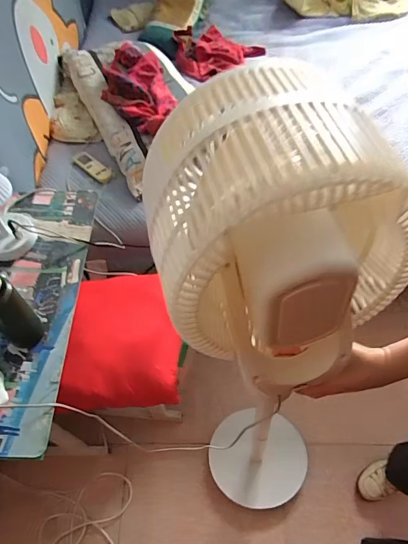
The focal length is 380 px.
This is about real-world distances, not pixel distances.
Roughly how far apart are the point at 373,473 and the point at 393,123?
1.060m

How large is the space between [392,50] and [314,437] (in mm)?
1411

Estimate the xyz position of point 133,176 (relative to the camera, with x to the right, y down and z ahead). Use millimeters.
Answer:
(-207, -249, 1165)

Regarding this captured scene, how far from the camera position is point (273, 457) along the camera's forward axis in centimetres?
107.0

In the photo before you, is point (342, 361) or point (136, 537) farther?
point (136, 537)

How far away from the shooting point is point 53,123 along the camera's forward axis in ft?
4.456

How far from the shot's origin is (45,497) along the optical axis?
1007 millimetres

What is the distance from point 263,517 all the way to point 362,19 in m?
1.882

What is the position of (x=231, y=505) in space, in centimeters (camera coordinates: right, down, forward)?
(8.3, 70.4, 99.5)

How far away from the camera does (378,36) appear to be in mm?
1632

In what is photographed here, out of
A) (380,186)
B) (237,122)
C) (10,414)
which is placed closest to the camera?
(380,186)

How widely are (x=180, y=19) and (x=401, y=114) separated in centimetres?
98.0

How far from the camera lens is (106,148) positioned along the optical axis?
1.281 metres

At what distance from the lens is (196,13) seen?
1.747m

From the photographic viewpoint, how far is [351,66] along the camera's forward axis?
4.916 feet

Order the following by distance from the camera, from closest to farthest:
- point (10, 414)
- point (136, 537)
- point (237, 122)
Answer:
point (237, 122)
point (10, 414)
point (136, 537)

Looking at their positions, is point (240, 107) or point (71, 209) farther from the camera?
point (71, 209)

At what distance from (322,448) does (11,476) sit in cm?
95.8

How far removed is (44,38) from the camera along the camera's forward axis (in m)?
1.430

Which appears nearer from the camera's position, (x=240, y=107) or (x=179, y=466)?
(x=240, y=107)

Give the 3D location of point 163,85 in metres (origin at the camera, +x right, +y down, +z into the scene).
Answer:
(-0.126, -0.527, 1.276)

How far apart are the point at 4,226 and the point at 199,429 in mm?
787

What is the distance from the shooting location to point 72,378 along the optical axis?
2.724ft
